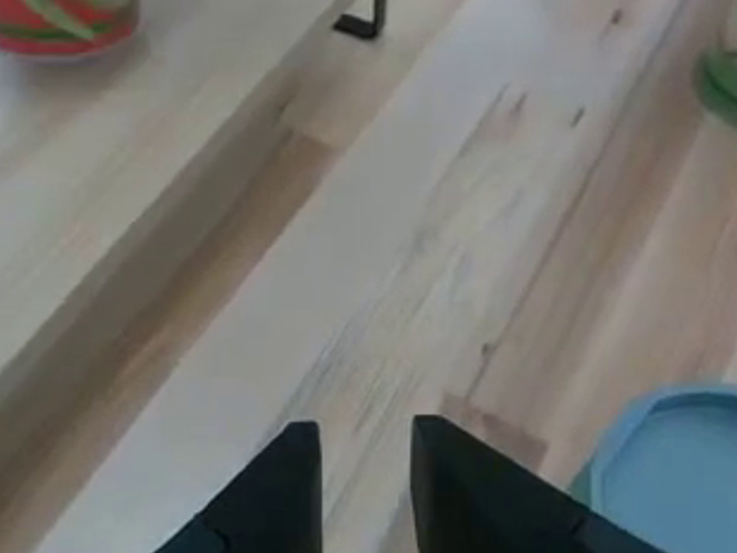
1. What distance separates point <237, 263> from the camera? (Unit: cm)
around 31.5 cm
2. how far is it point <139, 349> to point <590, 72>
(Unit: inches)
around 9.9 in
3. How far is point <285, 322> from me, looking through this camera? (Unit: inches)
around 11.8 in
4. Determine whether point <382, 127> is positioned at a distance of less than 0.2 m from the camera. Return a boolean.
false
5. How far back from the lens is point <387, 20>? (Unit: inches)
around 16.0 in
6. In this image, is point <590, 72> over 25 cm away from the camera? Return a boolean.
true
